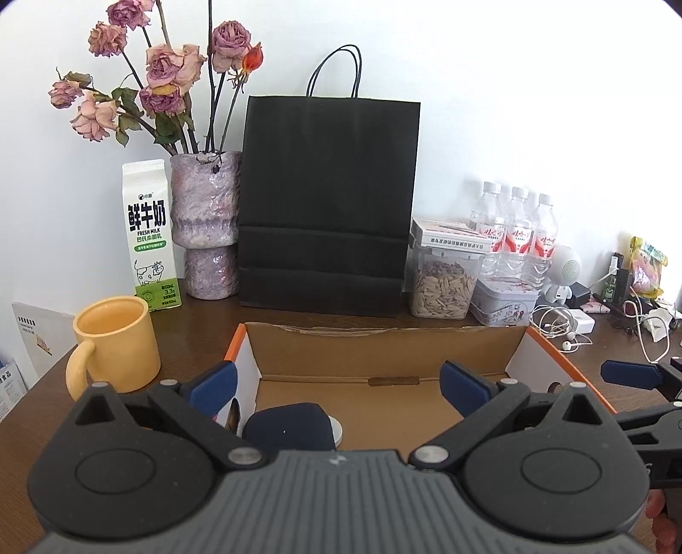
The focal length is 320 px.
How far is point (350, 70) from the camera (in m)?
0.454
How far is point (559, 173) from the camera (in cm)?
50.7
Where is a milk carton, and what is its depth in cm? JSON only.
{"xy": [145, 185], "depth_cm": 38.4}
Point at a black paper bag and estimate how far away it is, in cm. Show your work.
Location: (325, 203)
Edge pixels: (240, 197), (410, 210)
Size in the image = √((410 - 240)² + (210 - 197)²) = 170 px
Physical size ≈ 24.8 cm
Depth = focal length · physical size / size in the image = 320 · 24.8 / 170 = 46.7 cm
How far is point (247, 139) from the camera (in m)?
0.414
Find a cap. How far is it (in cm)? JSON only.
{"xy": [489, 187], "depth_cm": 50.1}
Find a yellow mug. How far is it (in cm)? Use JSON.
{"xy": [117, 349], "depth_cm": 25.6}
